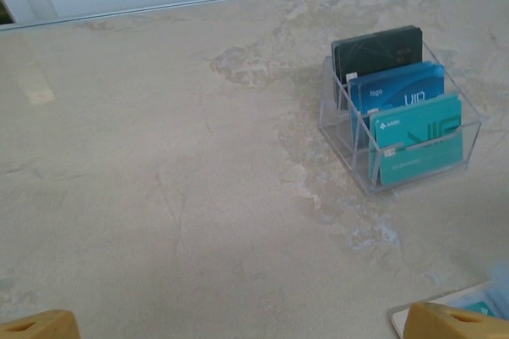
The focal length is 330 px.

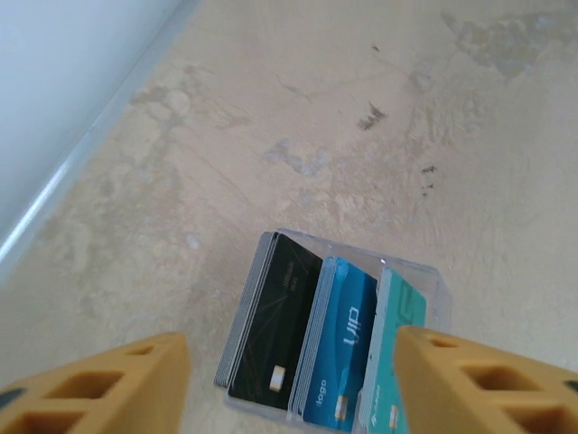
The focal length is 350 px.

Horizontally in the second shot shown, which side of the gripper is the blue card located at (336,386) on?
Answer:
right
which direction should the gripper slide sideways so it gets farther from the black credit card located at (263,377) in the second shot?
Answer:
right
